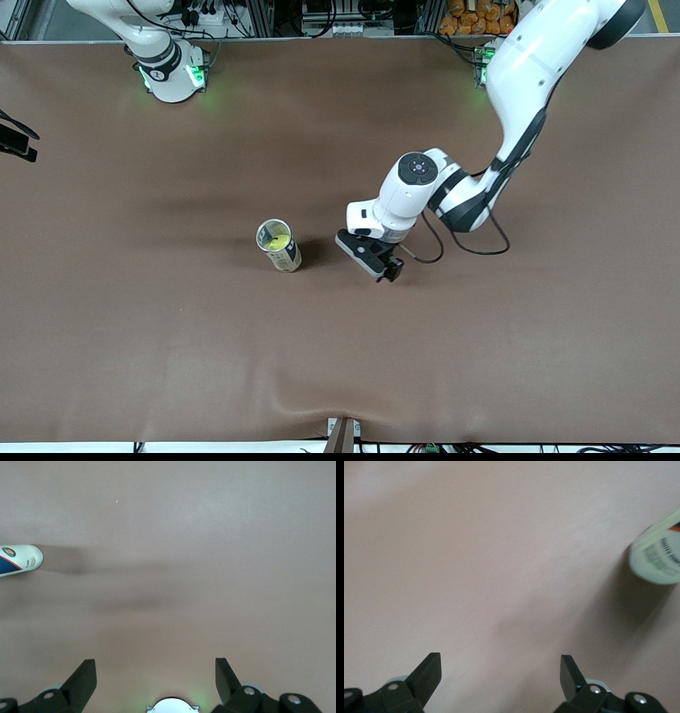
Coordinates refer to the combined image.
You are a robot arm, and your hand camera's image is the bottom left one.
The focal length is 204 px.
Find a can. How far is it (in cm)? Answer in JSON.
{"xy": [19, 559], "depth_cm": 48.7}
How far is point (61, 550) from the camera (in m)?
0.58
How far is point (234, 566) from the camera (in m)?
0.58
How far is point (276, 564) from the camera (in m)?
0.57
